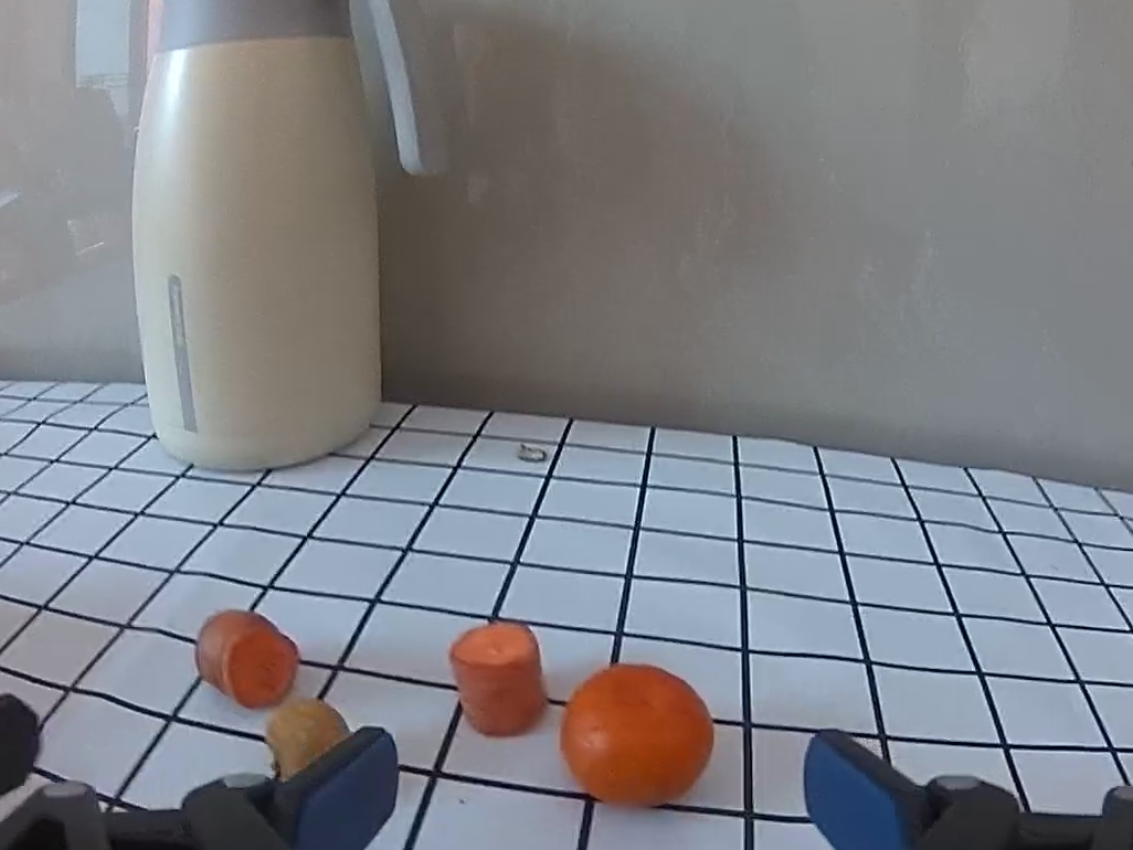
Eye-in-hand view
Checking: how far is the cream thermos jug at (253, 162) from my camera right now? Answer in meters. ~0.322 meters
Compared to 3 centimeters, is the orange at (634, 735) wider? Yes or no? Yes
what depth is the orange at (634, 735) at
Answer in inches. ~8.7 inches
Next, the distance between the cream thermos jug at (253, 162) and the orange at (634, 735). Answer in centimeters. ~30.0 centimeters
